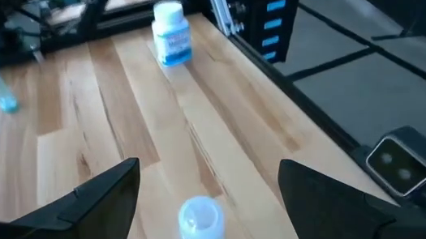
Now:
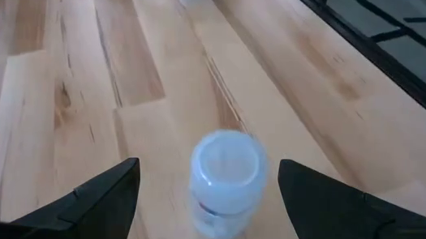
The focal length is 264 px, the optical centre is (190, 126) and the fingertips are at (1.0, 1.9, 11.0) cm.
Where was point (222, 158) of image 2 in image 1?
[197, 215]
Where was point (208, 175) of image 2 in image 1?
[189, 226]
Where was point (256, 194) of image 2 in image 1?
[220, 234]
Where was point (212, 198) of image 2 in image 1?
out of view
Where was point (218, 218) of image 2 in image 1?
out of view
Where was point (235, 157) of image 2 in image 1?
[205, 213]
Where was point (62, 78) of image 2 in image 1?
[81, 152]
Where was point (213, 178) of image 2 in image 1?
[191, 228]
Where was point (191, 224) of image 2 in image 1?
out of view
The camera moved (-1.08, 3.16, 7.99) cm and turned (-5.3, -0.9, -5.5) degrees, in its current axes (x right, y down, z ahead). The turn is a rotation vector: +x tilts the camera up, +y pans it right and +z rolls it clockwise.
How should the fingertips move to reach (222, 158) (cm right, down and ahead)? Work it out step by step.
Match in image 1: (197, 215)
Lens distortion: small
Without the rotation = (197, 215) rotated by (5.3, 0.9, 5.5) degrees = (194, 189)
Disparity in y = 189 - 158 = 31 px
Pixels from centre = 189 - 126 = 63 px
Depth = (focal length * move down - pixels from centre * move ahead) / disparity = (264 * 3.16 - 63 * 7.99) / 31 = (834.24 - 503.37) / 31 = 330.87 / 31 = 10.7 cm
Right of the camera = (x - centre x) * depth / focal length = (222 - 190) * 10.7 / 264 = 1.3 cm
Down from the camera = (y - centre y) * depth / focal length = (158 - 126) * 10.7 / 264 = 1.3 cm
From the fingertips = (right, down, depth) - fingertips = (1.3, 1.3, 10.7) - (1.0, 1.9, 11.0) = (0.3, -0.6, -0.3) cm
Between the fingers? yes
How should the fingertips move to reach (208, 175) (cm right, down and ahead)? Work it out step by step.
Match in image 1: (189, 226)
Lens distortion: small
Without the rotation = (189, 226) rotated by (5.3, 0.9, 5.5) degrees = (185, 199)
Disparity in y = 199 - 175 = 24 px
Pixels from centre = 199 - 126 = 73 px
Depth = (focal length * move down - pixels from centre * move ahead) / disparity = (264 * 3.16 - 73 * 7.99) / 24 = (834.24 - 583.27) / 24 = 250.97 / 24 = 10.5 cm
Right of the camera = (x - centre x) * depth / focal length = (208 - 190) * 10.5 / 264 = 0.7 cm
Down from the camera = (y - centre y) * depth / focal length = (175 - 126) * 10.5 / 264 = 1.9 cm
From the fingertips = (right, down, depth) - fingertips = (0.7, 1.9, 10.5) - (1.0, 1.9, 11.0) = (-0.3, 0.0, -0.5) cm
Between the fingers? yes
